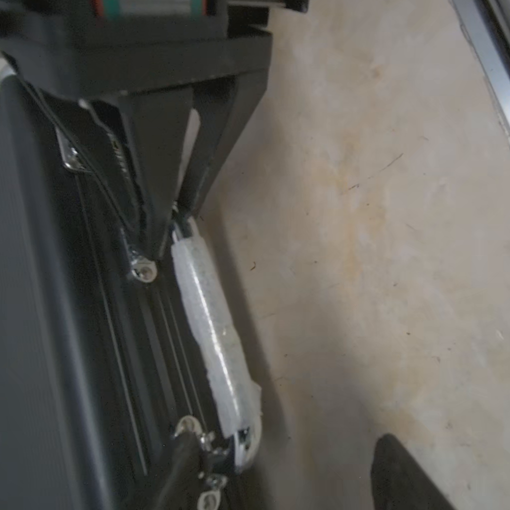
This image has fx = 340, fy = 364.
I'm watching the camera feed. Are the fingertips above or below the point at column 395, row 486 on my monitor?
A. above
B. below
A
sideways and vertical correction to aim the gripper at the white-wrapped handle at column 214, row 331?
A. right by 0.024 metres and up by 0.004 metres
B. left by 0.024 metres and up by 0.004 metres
B
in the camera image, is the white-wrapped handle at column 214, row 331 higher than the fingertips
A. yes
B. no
A
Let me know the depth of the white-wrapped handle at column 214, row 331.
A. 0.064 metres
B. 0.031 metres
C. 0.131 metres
C
